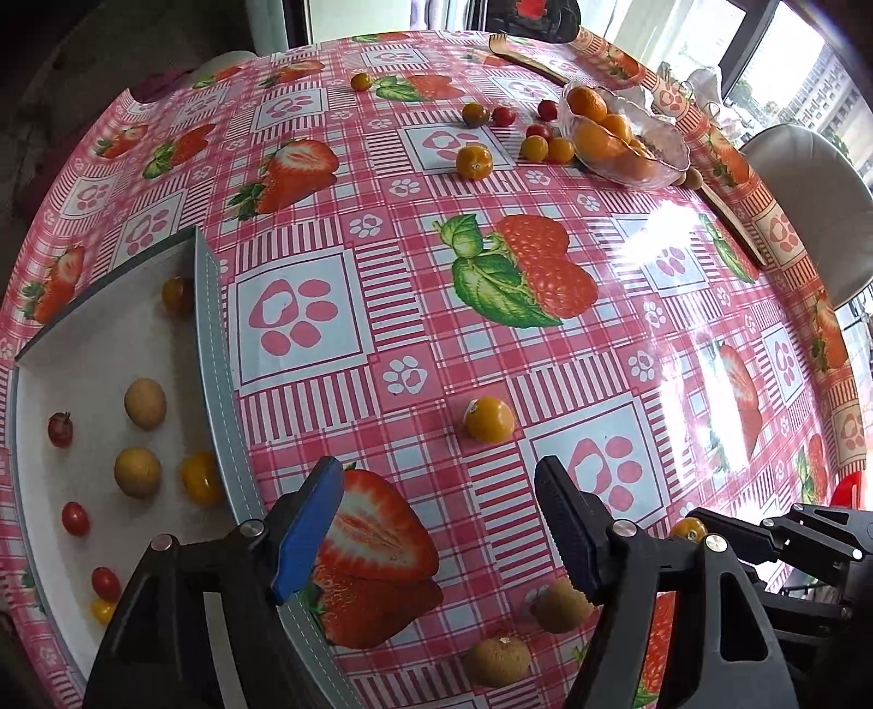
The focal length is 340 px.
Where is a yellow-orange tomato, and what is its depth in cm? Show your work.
Pixel: (489, 419)
Opposite edges: (465, 412), (514, 428)
Size in the image = sqrt((514 - 465)^2 + (428 - 412)^2) = 52 px
Actual size ≈ 2.2 cm
Depth = focal length * actual size / size in the image = 340 * 2.2 / 52 = 14.4 cm
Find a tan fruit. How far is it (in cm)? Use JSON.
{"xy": [489, 653], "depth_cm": 9.9}
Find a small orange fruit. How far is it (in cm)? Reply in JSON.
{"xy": [583, 99], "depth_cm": 18.6}
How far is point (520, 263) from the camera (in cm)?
17.7
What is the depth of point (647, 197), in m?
0.219
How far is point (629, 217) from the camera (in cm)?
20.5
